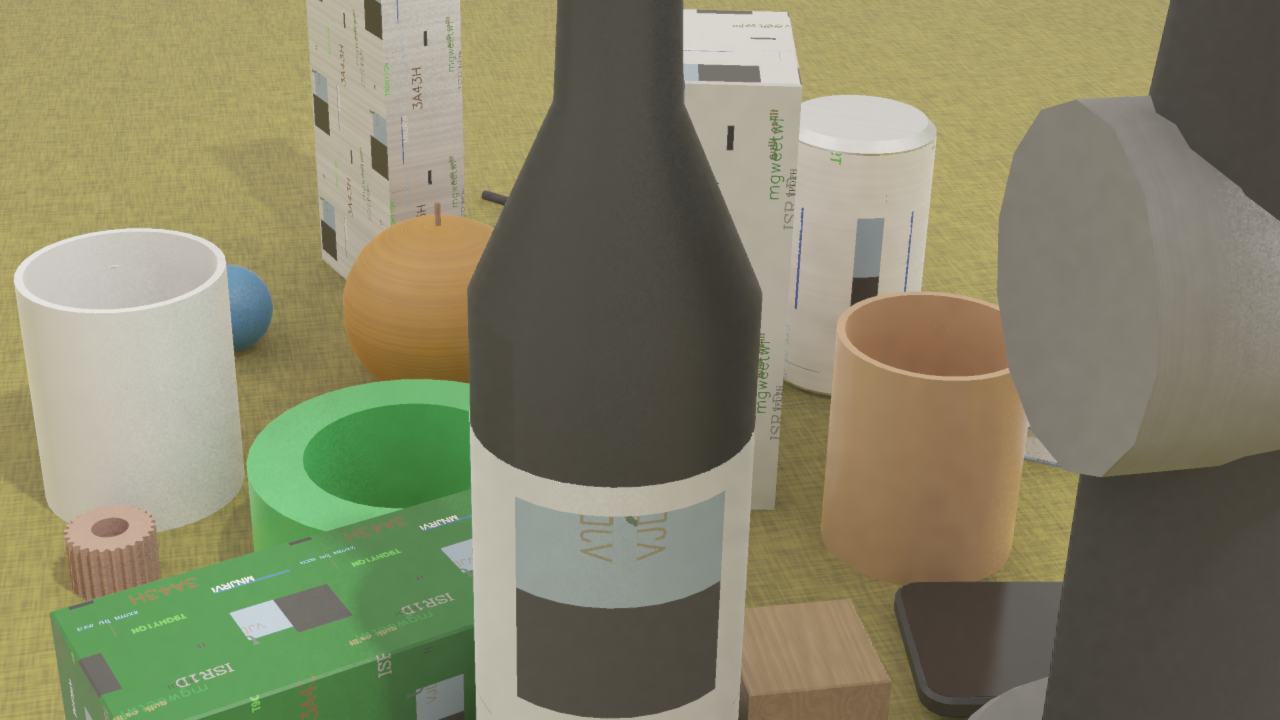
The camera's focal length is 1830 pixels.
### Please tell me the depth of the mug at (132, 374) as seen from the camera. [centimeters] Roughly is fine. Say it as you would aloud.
Sixty-seven centimetres

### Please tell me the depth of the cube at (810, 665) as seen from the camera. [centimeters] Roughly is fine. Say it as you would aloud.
Fifty-six centimetres

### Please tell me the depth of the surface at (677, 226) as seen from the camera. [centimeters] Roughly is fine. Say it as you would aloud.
Forty-four centimetres

